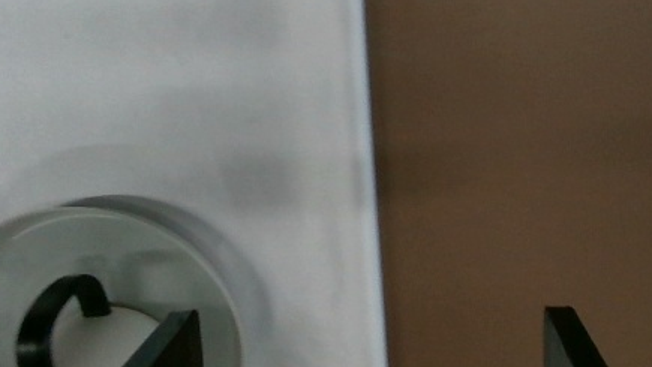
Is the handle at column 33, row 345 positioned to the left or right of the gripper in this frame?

Left.

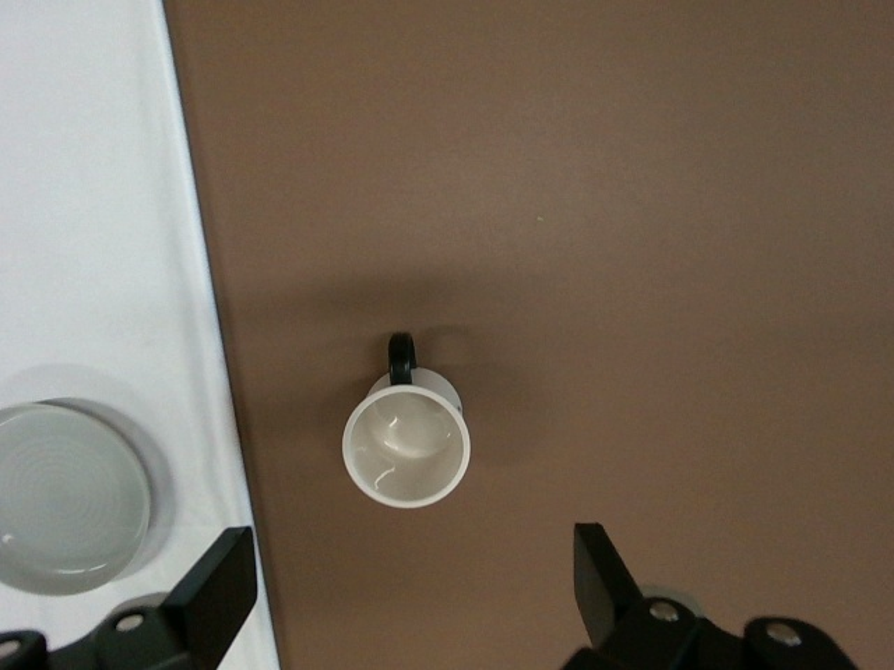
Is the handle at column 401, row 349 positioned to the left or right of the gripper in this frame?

Left.

